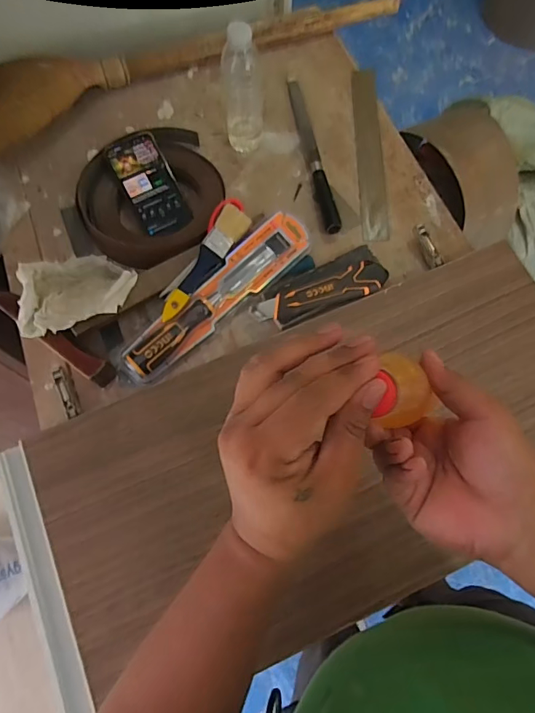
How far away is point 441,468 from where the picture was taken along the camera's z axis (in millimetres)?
323

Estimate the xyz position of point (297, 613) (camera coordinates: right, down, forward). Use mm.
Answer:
(33, 285, 513)

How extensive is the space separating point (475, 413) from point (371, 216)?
1.576 ft

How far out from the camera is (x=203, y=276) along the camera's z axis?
630 mm

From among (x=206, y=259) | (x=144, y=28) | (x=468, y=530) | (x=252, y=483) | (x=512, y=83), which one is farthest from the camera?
(x=512, y=83)

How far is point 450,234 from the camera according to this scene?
706mm

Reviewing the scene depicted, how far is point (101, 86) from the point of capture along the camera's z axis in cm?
77.7

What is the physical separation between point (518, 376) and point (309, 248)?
0.33m

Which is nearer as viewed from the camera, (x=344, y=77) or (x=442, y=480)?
(x=442, y=480)

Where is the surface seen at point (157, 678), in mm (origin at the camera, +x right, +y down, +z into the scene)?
(-65, 190, 274)

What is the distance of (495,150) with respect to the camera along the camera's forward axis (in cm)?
93.2

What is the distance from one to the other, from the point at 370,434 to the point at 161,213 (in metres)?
0.52

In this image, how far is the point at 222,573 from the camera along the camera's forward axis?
27.9 centimetres

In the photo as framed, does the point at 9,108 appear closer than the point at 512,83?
Yes

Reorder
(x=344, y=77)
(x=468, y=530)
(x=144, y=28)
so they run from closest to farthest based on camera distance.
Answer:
(x=468, y=530) → (x=344, y=77) → (x=144, y=28)

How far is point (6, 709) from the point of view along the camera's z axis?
119.7cm

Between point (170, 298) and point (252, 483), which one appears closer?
point (252, 483)

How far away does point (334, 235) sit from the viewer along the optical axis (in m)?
0.70

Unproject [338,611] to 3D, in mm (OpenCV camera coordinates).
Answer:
(80, 287, 522)

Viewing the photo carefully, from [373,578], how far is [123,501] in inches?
11.89

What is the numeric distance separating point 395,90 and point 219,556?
2.03 m

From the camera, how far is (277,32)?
0.83m

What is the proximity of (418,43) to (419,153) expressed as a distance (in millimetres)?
1345
